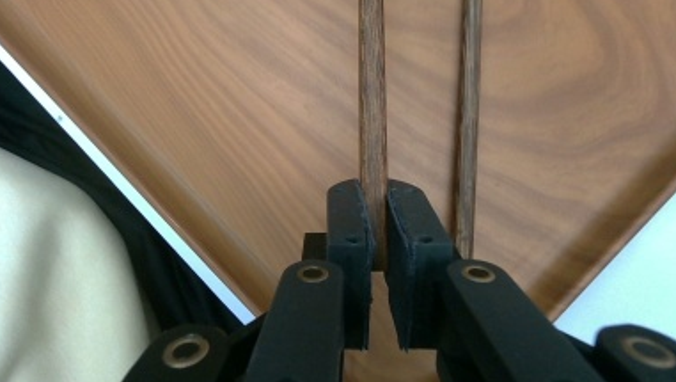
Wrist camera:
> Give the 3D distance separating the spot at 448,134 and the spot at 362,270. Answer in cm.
7.4 cm
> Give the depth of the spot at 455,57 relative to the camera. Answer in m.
0.136 m
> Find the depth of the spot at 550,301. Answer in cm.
12.1 cm
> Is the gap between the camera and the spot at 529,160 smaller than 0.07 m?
no
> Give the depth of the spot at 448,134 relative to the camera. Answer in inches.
5.3 in
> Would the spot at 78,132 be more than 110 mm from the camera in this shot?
yes
